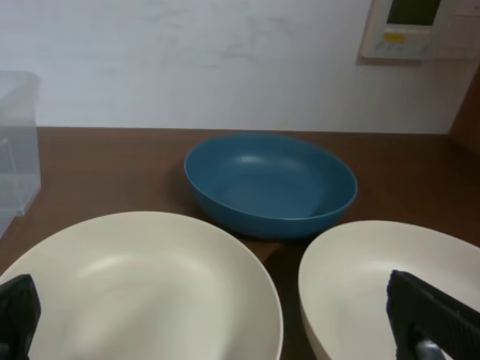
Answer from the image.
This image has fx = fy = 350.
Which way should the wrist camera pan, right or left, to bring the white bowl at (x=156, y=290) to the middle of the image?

left

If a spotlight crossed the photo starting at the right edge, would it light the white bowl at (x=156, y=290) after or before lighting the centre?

after

